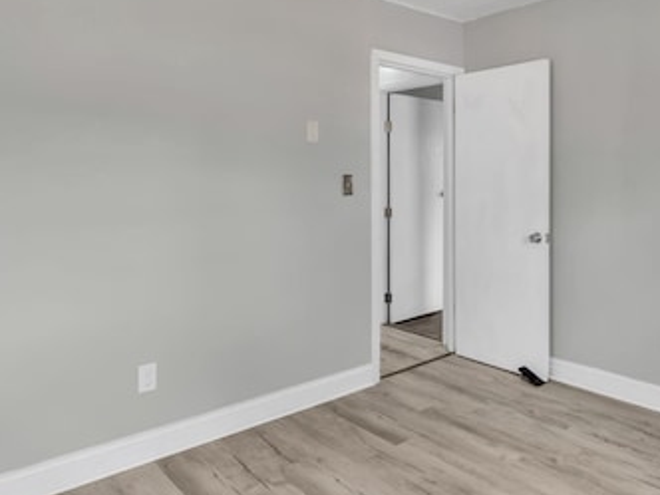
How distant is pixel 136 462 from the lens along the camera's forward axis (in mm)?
2699

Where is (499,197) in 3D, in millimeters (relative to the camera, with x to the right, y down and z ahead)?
(1158, -337, 3536)

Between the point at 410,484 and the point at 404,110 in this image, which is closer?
the point at 410,484

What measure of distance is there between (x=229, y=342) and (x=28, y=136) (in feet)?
4.23

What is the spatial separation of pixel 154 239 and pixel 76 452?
94 centimetres

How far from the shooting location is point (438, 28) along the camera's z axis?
362 centimetres

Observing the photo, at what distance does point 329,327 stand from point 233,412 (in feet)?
2.25

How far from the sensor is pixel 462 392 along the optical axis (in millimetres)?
3316

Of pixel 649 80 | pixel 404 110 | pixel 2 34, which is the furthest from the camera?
pixel 404 110

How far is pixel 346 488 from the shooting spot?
2.41m

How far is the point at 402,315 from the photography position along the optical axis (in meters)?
4.97

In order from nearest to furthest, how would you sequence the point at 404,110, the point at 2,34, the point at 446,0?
the point at 2,34
the point at 446,0
the point at 404,110

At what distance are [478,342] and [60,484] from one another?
8.19 feet

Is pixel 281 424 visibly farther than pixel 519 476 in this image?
Yes

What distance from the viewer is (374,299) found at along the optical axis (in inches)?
136

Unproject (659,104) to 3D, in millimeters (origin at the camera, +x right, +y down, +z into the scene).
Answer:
(1807, -782, 2704)

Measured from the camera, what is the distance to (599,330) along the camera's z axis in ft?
10.3

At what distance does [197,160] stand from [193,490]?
4.80ft

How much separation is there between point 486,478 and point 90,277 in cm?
191

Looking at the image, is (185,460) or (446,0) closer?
(185,460)

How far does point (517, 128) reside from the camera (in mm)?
3384

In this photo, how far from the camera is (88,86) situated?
2471 mm

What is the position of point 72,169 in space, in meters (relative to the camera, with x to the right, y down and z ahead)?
(-1.05, -0.34, 2.46)
